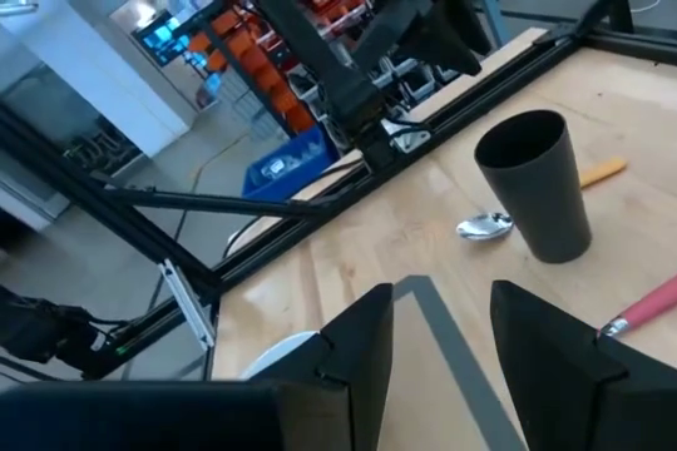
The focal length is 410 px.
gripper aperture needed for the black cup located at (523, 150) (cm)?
6.6 cm
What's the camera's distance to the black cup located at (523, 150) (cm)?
36.1 cm
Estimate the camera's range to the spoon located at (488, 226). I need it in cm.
45.7 cm
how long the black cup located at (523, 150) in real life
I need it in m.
0.140 m
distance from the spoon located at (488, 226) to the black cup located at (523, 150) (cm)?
11.7 cm
